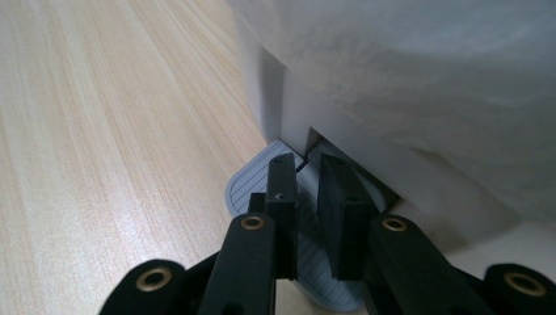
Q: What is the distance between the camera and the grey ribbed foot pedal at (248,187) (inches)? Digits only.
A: 3.8
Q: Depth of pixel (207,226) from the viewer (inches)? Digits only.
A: 4.6
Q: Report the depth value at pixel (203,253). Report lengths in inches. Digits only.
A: 4.4
